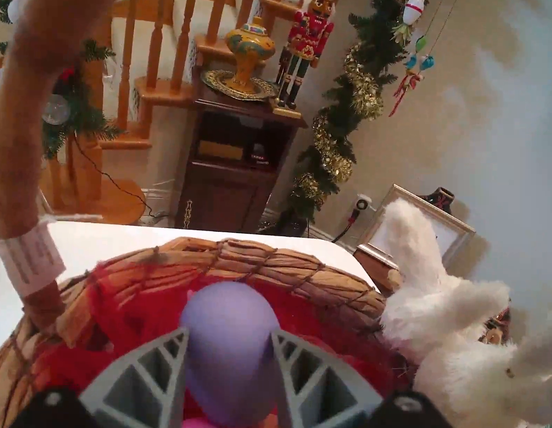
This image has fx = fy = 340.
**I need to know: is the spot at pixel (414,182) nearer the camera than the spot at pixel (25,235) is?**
No.

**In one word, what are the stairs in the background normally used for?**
Climbing

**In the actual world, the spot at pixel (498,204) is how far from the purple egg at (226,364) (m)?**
1.33

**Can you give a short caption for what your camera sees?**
A gripper holds a purple egg at a wicker basket in a room decorated with garlands and a nutcracker.

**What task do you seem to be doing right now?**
I seem to be picking up a purple egg from a basket or placing it there.

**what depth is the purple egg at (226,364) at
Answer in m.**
0.11

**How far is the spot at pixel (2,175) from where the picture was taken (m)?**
0.08

